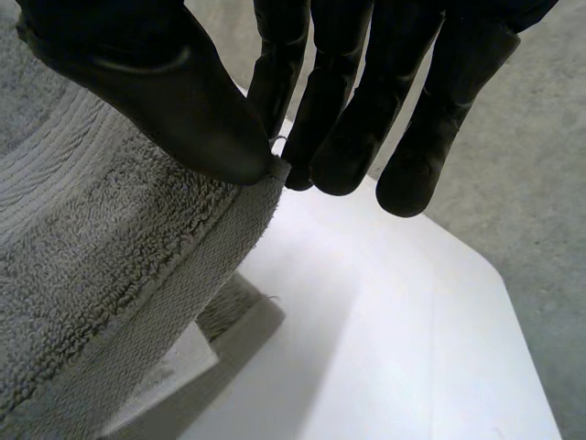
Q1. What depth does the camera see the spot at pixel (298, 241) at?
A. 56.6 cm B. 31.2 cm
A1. B

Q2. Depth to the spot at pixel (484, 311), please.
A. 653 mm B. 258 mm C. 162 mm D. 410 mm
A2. D

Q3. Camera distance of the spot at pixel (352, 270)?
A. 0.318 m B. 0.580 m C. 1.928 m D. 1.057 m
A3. A

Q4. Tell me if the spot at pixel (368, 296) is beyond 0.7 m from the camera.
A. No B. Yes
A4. A

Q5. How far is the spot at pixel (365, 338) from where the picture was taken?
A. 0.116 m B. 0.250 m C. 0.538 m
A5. B

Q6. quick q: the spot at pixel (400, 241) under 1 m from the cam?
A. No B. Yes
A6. B

